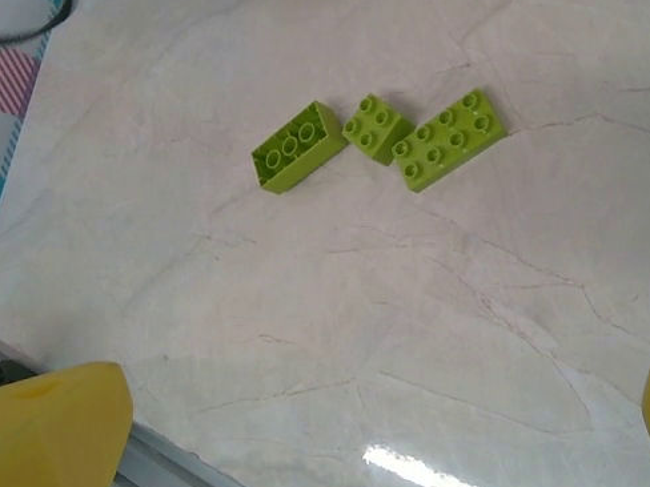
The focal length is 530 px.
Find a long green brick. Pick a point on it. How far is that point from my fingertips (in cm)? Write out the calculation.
Where the fingertips would meet: pixel (384, 386), depth ~ 9.3 cm
Long green brick: pixel (469, 127), depth ~ 29.1 cm
Forward = object depth - fingertip depth = 29.1 - 9.3 = 19.8 cm
Right of the fingertips ~ 5.0 cm
Down from the fingertips ~ -7.0 cm
Total distance = sqrt(forward**2 + right**2 + down**2) = sqrt(19.8**2 + 5.0**2 + (-7.0)**2) = 21.6 cm
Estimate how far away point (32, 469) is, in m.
0.070
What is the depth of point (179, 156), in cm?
45.6
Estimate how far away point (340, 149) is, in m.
0.351
